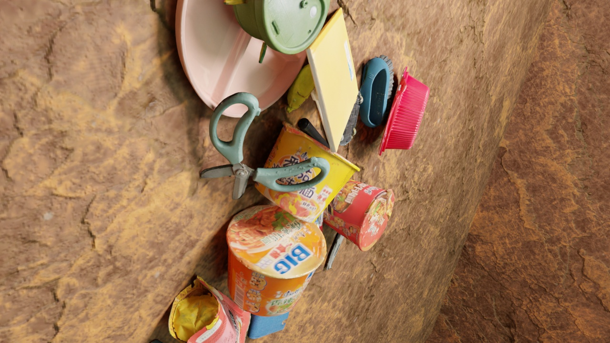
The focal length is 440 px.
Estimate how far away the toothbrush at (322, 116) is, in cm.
77.2
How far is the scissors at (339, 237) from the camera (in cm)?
104.1
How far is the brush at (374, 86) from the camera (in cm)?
83.2
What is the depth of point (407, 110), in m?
0.880
